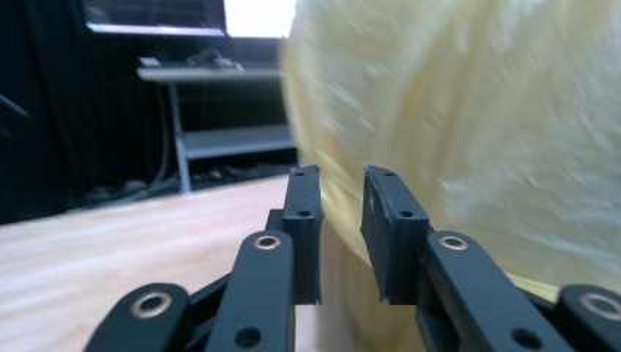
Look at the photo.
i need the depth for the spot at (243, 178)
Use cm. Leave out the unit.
208.6
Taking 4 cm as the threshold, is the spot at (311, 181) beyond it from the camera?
yes
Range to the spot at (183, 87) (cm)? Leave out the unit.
174.9
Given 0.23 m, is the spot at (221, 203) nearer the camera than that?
no
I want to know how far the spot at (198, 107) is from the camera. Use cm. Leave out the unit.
184.4
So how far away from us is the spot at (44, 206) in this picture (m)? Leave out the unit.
1.430
